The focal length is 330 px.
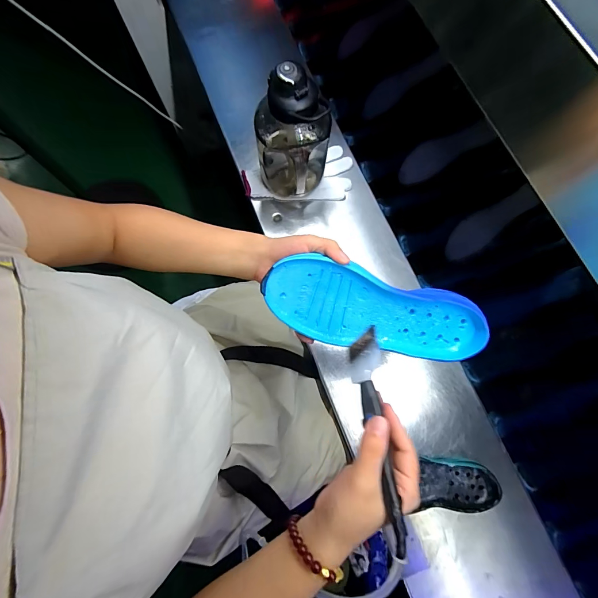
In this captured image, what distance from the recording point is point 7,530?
0.15 meters

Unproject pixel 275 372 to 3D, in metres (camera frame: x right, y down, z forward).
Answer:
(-0.039, 0.119, 0.537)

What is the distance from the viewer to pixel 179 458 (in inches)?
9.57

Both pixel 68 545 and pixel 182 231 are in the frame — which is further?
pixel 182 231

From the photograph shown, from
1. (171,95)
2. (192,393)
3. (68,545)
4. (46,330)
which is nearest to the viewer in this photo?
(68,545)

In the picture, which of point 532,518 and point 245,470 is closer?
point 245,470

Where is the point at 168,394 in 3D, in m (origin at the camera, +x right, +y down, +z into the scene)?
(-0.101, 0.074, 0.255)

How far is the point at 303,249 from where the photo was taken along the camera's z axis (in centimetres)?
35.7

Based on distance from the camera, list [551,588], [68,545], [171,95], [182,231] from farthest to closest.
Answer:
[171,95] → [551,588] → [182,231] → [68,545]

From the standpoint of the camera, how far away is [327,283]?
14.30 inches

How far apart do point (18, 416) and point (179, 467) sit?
11.1 centimetres

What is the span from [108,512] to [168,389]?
0.09m

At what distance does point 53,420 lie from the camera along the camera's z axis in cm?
17.7

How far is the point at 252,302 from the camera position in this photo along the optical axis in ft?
2.06

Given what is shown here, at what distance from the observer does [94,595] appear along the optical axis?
0.559ft

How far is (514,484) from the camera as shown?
54.0 centimetres

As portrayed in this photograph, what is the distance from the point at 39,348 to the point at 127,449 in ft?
0.26

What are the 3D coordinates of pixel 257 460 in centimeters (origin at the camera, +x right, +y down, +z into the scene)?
(-5.6, 22.1, 45.2)

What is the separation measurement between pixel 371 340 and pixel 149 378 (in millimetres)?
191

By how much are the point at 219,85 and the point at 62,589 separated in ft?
2.95

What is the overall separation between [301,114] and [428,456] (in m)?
0.57

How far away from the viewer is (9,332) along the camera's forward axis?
0.588 feet

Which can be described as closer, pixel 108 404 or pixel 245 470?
pixel 108 404
